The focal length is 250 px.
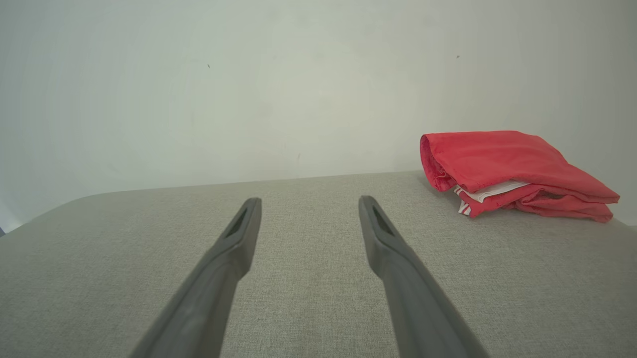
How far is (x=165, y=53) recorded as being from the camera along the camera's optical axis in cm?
58.5

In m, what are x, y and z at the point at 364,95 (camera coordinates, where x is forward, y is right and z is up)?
(0.584, 0.107, 0.247)

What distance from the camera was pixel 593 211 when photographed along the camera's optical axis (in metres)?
0.293

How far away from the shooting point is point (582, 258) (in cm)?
24.4

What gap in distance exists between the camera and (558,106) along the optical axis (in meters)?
0.553

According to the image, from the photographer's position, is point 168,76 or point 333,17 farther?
point 168,76

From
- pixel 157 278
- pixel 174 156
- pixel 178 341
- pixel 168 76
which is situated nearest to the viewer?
pixel 178 341

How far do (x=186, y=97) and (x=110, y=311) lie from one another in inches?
21.99

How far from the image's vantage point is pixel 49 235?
374 mm

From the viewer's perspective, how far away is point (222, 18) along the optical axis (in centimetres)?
54.2

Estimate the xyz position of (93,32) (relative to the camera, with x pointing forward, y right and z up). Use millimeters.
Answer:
(577, -566, 415)

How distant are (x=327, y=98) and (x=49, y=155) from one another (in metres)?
0.903

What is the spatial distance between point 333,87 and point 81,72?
0.674 m

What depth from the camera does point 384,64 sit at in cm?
55.3

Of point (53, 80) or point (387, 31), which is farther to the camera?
point (53, 80)

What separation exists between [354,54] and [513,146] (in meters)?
0.383

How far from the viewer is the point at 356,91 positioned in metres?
0.582

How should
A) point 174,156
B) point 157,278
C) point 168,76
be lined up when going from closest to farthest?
point 157,278 → point 168,76 → point 174,156

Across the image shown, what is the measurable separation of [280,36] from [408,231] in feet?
1.694

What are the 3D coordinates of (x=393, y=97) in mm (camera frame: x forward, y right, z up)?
(580, 176, 241)

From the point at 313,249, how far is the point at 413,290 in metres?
0.219

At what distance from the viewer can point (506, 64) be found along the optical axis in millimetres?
530

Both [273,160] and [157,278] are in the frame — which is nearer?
[157,278]
